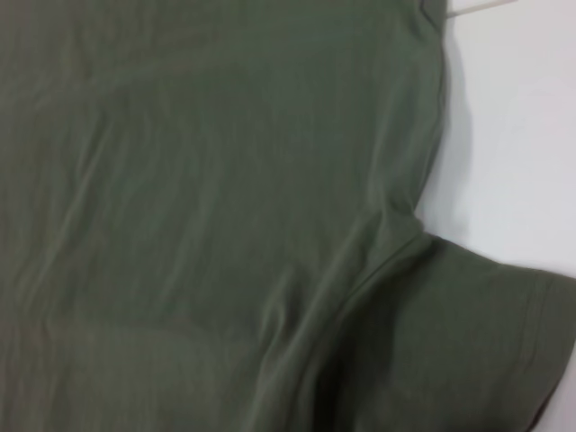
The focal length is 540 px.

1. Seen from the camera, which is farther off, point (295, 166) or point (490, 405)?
point (295, 166)
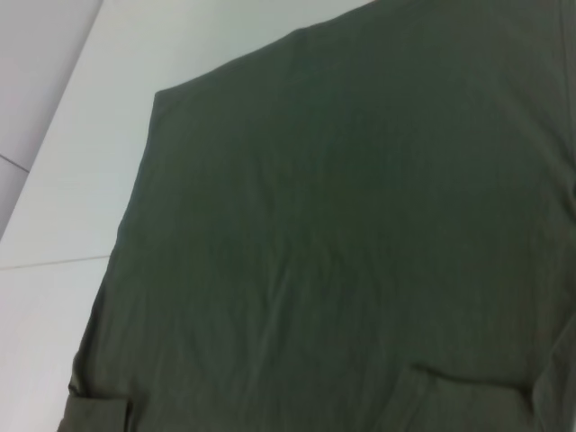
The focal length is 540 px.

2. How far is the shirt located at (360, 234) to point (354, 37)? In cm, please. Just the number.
24.7
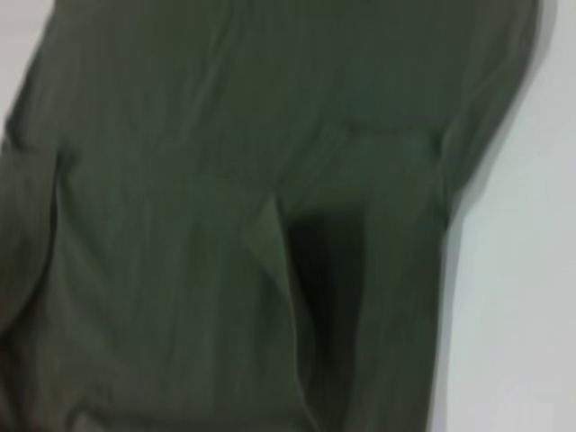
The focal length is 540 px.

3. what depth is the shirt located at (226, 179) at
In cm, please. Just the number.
42.1
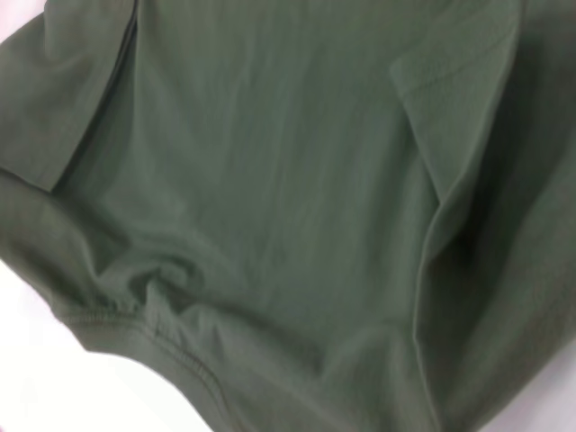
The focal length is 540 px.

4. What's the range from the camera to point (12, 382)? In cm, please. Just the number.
43.7
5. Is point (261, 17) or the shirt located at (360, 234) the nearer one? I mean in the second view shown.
shirt located at (360, 234)
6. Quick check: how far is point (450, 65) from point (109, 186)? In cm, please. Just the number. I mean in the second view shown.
47.6
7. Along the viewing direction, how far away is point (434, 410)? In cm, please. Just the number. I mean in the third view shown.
30.0
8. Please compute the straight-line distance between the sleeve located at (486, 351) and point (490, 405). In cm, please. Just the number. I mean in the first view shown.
2.1
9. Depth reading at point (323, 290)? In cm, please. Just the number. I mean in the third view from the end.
46.1
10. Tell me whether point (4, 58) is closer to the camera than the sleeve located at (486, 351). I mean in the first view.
nope
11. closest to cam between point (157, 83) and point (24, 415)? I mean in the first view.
point (24, 415)
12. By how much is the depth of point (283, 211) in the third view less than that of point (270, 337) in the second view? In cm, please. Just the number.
8.5
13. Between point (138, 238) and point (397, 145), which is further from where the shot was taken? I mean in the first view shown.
point (138, 238)
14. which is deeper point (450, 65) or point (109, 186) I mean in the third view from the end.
point (109, 186)
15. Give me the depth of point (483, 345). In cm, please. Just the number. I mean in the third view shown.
29.7
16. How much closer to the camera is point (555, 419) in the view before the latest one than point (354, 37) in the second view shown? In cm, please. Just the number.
32.3
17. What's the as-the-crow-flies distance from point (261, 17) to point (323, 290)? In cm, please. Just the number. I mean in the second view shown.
42.4
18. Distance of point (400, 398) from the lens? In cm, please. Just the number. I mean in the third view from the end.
38.1
